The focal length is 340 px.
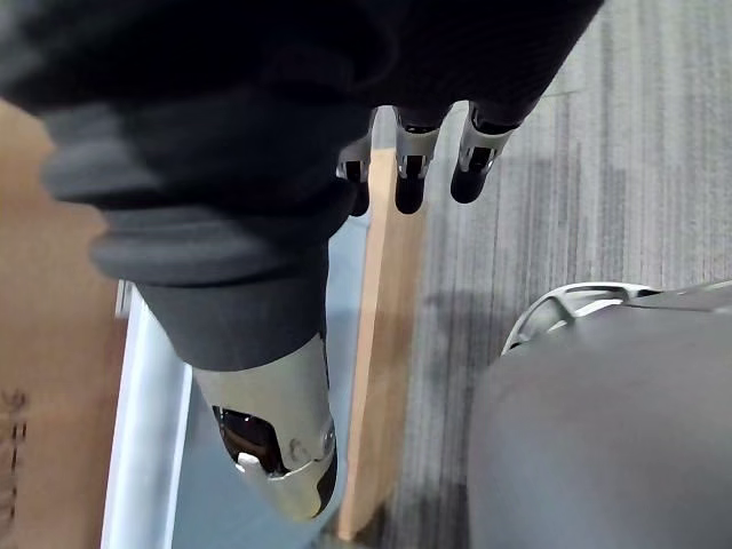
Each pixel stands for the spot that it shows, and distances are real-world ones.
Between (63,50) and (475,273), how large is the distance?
603 mm

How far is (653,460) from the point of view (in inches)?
3.04

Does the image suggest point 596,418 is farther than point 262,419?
Yes

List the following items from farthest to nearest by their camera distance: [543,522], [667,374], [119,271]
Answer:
[667,374], [543,522], [119,271]

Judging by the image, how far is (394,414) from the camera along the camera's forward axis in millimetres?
625

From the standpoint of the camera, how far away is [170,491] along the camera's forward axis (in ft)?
0.602

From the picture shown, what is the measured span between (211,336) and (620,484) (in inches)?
3.55

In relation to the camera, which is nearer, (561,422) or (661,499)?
(661,499)

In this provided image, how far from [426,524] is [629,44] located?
2.767ft

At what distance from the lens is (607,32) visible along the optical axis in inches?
21.71

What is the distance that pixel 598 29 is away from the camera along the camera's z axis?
1.828 feet

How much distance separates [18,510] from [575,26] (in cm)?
25.3

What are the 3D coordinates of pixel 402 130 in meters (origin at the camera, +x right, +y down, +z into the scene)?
(0.017, -0.061, 0.136)

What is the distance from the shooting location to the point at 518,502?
4.26 inches

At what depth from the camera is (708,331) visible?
126 millimetres

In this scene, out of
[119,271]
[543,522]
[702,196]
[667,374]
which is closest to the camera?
[119,271]

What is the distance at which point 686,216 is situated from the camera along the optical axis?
19.33 inches

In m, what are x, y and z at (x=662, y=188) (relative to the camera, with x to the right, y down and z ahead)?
(0.445, -0.141, 0.505)

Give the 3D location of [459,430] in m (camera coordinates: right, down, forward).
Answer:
(0.169, 0.243, 0.579)

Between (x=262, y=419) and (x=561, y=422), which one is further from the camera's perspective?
(x=561, y=422)

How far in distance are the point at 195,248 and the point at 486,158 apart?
132 millimetres

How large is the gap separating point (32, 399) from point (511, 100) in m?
0.214

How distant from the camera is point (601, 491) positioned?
0.077m
